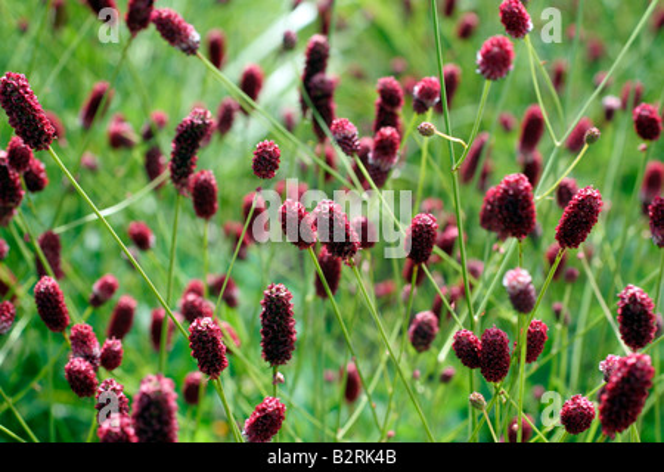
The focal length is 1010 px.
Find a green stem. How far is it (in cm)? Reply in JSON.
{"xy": [117, 239], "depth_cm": 29.1}
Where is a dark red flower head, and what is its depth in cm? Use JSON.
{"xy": [188, 146], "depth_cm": 34.3}
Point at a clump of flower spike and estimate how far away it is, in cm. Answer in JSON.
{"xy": [278, 325], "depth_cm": 30.6}
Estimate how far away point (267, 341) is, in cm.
30.7
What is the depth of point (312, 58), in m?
0.403
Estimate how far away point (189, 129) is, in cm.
33.8
